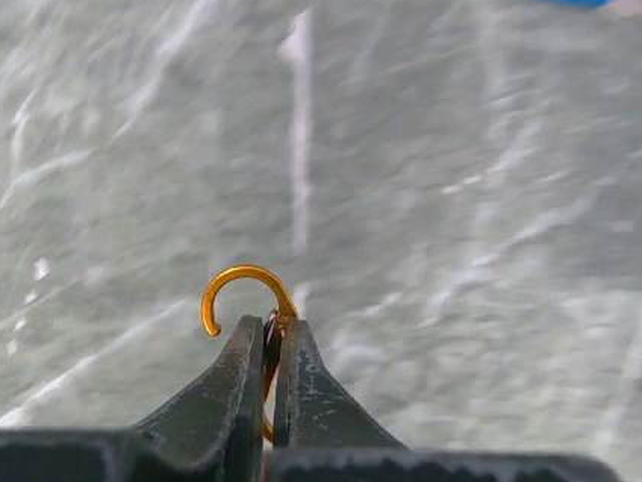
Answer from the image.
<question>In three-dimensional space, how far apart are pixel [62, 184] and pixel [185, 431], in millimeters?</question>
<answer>roughly 172 millimeters</answer>
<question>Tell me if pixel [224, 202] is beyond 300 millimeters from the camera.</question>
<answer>nope</answer>
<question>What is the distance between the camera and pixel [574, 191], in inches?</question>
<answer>roughly 11.2 inches</answer>
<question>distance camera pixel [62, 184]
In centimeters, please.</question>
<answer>roughly 22.3 centimeters</answer>
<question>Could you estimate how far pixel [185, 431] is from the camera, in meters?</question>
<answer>roughly 0.078 meters</answer>
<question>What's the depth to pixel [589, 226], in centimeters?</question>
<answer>roughly 28.7 centimeters</answer>
